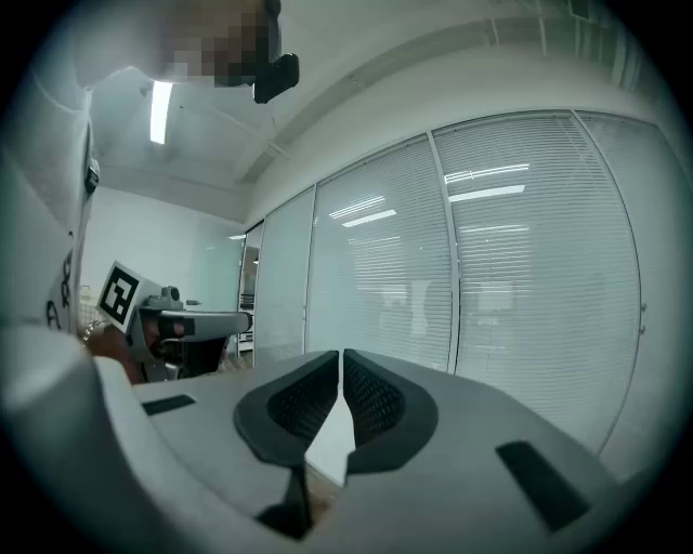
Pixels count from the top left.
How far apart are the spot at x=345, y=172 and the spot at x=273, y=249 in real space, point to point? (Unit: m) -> 1.16 m
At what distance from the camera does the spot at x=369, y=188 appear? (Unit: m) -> 1.10 m
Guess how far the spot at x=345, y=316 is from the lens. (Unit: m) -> 1.08 m
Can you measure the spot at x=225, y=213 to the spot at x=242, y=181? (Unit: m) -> 0.75 m
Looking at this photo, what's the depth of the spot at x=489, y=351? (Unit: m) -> 0.56 m
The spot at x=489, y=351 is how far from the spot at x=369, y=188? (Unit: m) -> 1.21 m
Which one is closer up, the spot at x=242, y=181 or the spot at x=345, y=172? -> the spot at x=345, y=172
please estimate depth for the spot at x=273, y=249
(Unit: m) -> 1.80 m
